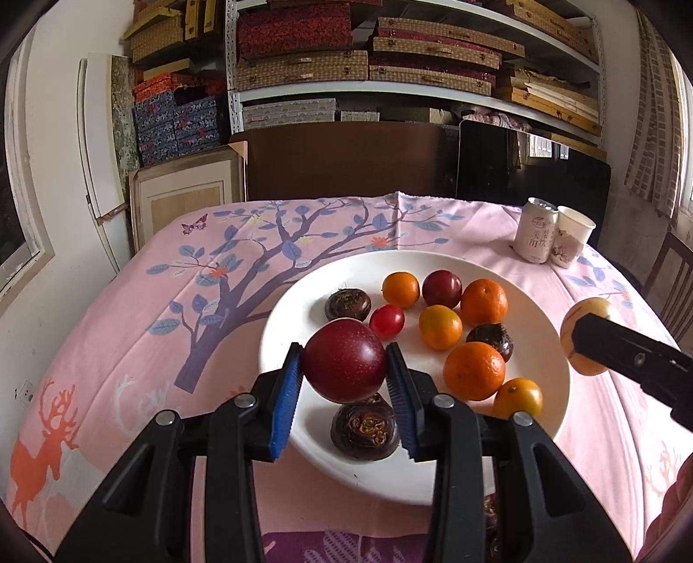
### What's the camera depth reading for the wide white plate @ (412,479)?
12.1 centimeters

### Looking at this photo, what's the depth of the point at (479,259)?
34.6 centimeters

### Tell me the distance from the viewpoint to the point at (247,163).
98.6 centimeters

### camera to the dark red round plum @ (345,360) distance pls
10.3 centimeters

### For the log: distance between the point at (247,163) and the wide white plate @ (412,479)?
114.4 centimeters

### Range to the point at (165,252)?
37.0 centimeters

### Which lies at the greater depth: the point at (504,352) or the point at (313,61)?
the point at (313,61)

